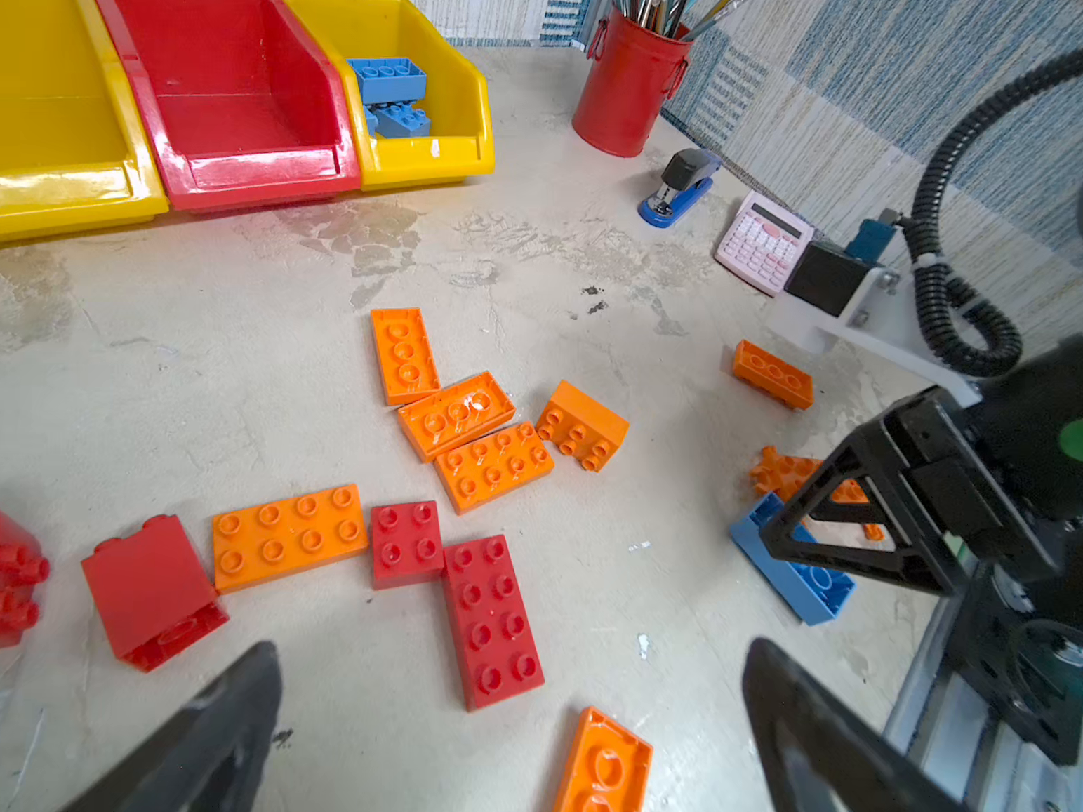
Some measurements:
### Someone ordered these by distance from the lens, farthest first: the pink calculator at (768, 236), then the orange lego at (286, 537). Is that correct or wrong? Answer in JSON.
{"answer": "correct"}

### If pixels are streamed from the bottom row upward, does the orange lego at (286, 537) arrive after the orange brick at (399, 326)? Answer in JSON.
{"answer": "no"}

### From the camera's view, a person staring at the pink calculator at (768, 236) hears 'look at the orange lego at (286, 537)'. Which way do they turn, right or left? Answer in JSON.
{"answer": "left"}

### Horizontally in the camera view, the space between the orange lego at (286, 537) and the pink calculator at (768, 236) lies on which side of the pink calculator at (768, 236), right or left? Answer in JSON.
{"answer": "left"}

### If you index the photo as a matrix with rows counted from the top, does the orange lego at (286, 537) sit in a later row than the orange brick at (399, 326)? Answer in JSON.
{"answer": "yes"}

